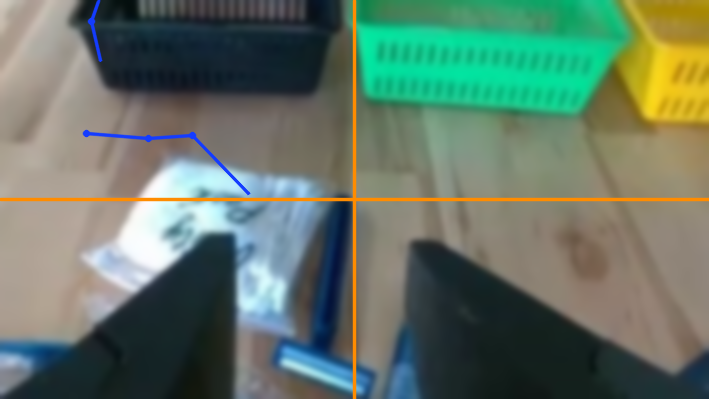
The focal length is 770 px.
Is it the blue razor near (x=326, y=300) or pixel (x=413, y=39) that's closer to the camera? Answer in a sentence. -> The blue razor near (x=326, y=300) is nearer the lens.
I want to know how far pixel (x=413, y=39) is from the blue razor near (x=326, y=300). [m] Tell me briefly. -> Just about 0.167 m.
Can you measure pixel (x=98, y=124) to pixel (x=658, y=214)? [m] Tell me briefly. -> Roughly 0.308 m.
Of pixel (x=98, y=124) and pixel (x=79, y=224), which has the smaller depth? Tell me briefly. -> Looks like pixel (x=79, y=224).
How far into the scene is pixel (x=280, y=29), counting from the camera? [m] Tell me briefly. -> Around 0.433 m.
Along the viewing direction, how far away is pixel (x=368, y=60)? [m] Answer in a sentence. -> The camera is 0.443 m from pixel (x=368, y=60).
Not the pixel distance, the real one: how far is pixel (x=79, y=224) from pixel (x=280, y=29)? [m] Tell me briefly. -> Around 0.157 m.
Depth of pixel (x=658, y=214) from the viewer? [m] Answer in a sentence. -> That's 0.410 m.
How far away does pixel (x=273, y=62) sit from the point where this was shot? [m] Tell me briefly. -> Depth: 0.453 m.
